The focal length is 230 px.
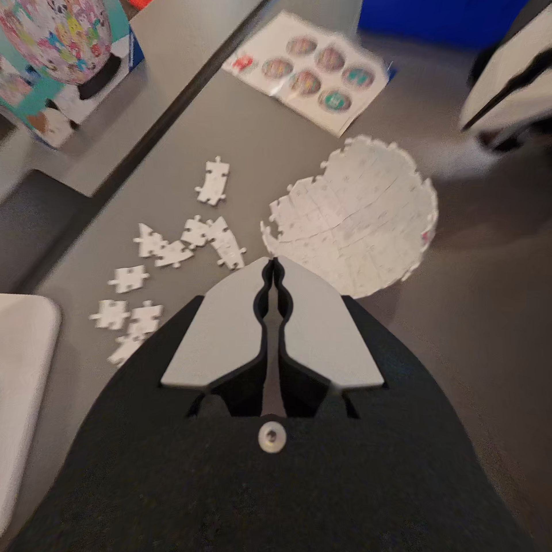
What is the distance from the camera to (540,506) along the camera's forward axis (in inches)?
7.77

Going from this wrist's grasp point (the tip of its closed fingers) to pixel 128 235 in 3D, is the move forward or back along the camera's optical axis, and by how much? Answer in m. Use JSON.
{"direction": "forward", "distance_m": 0.127}

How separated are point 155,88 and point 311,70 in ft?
0.732

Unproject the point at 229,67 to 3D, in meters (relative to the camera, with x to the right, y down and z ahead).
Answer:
(-0.068, -0.303, 0.336)

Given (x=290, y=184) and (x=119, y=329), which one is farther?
(x=290, y=184)

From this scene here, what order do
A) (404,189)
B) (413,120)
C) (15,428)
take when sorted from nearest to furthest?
(404,189)
(15,428)
(413,120)

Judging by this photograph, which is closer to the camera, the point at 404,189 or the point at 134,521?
the point at 134,521

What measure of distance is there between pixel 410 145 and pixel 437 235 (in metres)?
0.126

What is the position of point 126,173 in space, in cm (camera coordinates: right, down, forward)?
(-18.8, -12.8, 29.1)

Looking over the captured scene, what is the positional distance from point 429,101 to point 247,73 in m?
0.257

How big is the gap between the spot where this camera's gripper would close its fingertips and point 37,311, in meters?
0.276

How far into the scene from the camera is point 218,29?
1.173ft

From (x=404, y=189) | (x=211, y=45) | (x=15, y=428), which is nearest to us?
(x=404, y=189)

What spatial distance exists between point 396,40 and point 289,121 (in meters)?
0.222

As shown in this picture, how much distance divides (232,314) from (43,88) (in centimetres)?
38.1

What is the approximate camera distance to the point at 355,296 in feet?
0.583

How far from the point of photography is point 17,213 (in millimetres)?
279

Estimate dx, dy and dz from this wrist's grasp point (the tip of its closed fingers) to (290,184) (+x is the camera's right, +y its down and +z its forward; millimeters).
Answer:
(19, -103, 142)

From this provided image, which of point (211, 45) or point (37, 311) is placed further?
point (211, 45)

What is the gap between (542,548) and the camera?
0.190m

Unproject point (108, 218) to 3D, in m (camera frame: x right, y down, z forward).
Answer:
(-0.199, -0.069, 0.276)

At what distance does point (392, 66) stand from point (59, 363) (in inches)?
22.06

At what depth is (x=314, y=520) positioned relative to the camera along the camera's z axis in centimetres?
3.9

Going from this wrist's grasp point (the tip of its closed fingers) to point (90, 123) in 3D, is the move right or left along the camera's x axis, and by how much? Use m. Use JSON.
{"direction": "left", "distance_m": 0.248}

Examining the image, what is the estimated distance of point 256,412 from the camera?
222 millimetres

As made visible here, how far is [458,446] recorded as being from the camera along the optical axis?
5.1 cm

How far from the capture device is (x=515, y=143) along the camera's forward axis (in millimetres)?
238
